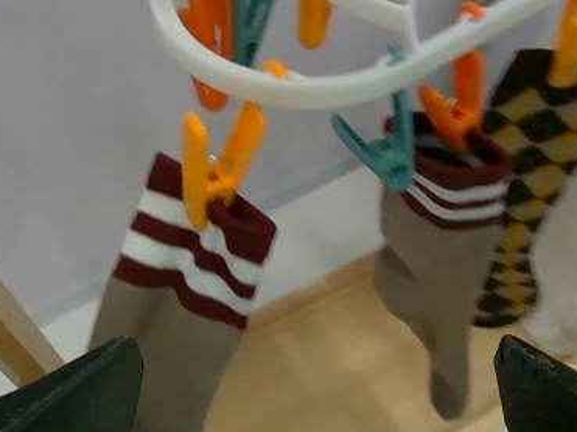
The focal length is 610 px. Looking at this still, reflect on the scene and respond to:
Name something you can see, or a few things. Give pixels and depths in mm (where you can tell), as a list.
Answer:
- white oval hanger (322, 90)
- argyle sock (534, 179): 387 mm

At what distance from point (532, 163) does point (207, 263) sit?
224 millimetres

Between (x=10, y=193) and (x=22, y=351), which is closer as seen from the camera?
(x=22, y=351)

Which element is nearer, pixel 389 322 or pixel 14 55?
pixel 14 55

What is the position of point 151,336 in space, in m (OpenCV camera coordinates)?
(-0.067, 0.059, 0.297)

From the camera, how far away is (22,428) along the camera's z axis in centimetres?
9.1

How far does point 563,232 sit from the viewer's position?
61.7cm

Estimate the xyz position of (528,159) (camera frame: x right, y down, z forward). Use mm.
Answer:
(148, -35, 375)

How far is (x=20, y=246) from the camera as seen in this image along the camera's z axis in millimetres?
675

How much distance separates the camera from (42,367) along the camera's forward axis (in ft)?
1.04

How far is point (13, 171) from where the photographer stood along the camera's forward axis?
61.3 cm

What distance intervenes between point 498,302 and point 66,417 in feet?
1.52

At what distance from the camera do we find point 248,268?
0.853ft

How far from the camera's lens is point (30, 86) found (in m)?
0.57

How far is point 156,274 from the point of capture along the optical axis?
0.27 meters

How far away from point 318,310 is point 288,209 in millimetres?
172

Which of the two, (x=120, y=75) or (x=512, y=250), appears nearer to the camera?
(x=512, y=250)

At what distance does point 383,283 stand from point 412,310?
0.03m
